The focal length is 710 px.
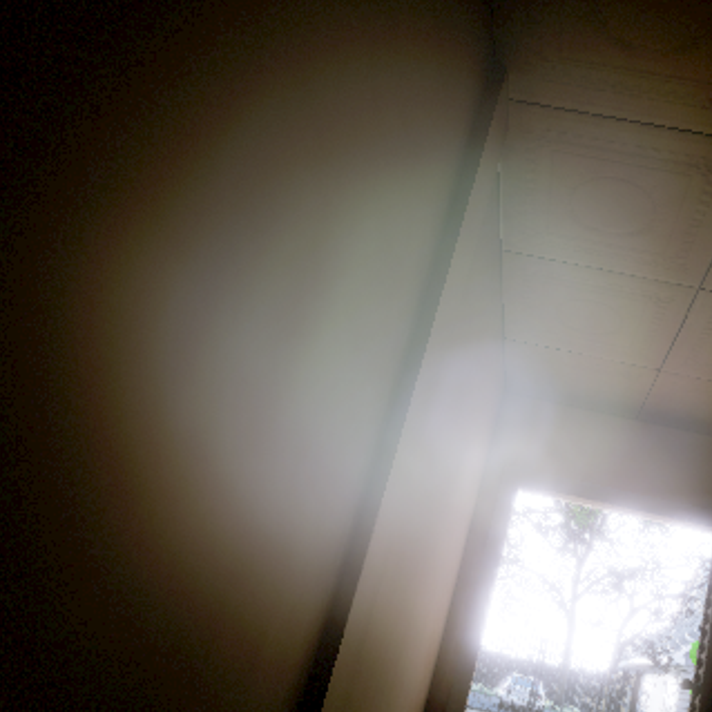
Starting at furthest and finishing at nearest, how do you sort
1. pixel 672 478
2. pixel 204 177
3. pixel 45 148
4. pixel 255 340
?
1. pixel 672 478
2. pixel 255 340
3. pixel 204 177
4. pixel 45 148

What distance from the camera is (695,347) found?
12.5 feet

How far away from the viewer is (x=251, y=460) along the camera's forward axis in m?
1.29

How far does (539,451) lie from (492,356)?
1.26 m

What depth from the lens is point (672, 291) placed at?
3409 mm

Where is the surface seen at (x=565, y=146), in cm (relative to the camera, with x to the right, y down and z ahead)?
(82, -81, 281)

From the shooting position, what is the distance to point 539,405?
520 cm

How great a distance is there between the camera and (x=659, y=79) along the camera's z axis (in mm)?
2372

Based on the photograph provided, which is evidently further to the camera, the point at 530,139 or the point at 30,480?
the point at 530,139

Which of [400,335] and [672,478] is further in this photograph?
[672,478]

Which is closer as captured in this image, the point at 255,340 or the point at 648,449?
the point at 255,340

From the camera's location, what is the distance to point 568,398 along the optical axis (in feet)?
16.6

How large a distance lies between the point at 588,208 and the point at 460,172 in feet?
3.04

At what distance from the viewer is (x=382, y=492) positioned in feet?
6.69

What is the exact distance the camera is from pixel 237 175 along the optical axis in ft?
3.58

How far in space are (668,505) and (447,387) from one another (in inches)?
105

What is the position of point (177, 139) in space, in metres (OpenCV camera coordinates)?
(-0.20, -0.25, 0.95)

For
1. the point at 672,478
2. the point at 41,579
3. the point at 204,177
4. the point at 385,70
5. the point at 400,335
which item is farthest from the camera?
the point at 672,478

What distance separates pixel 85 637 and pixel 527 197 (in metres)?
2.70

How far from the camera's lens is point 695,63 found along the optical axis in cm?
227

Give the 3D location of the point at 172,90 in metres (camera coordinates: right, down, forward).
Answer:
(-0.20, -0.30, 0.93)

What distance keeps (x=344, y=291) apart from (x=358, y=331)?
6.2 inches

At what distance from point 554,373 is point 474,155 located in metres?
2.59
